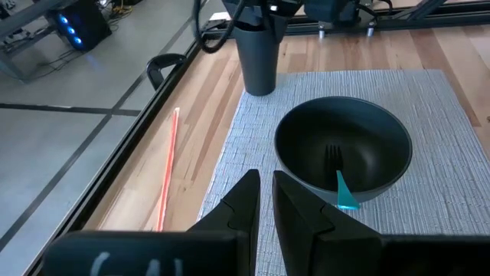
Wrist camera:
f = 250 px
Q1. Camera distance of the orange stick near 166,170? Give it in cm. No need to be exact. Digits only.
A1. 42

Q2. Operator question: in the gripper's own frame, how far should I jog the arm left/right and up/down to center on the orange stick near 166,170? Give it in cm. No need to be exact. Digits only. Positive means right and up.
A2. [-15, -14]

